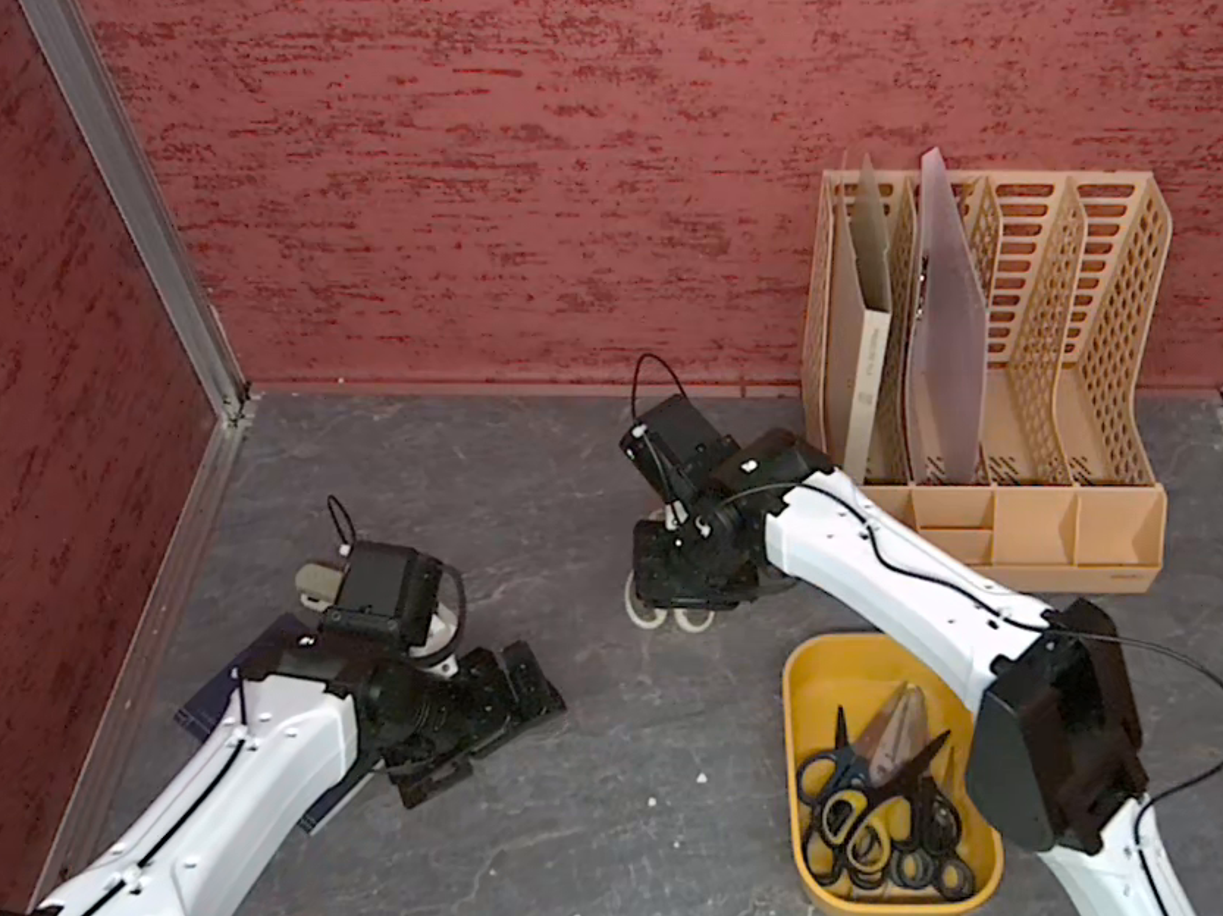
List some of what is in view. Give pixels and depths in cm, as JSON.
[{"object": "translucent purple document folder", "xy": [949, 426], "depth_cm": 119.0}]
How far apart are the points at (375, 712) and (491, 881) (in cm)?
31.8
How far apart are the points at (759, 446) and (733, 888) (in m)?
0.393
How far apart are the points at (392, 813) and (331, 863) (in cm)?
6.2
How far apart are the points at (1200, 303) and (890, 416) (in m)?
0.467
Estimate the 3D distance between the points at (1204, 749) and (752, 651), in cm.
42.0
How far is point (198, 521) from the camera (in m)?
1.166
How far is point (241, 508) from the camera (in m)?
1.131
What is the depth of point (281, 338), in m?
1.219
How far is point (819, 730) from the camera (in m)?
0.964
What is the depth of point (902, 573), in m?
0.615
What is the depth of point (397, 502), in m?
1.137
